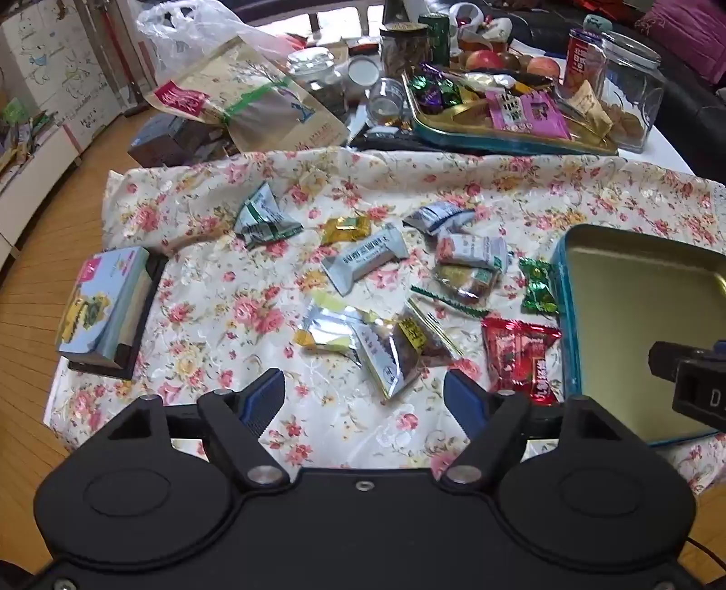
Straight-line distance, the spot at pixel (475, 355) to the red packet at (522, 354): 4.3 centimeters.
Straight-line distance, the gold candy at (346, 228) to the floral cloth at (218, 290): 14.4 centimeters.
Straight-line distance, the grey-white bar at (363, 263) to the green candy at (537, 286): 15.4 centimeters.
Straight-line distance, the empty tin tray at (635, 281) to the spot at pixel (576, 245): 7.9 centimeters.
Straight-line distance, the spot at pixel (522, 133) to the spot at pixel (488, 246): 19.0 centimeters.
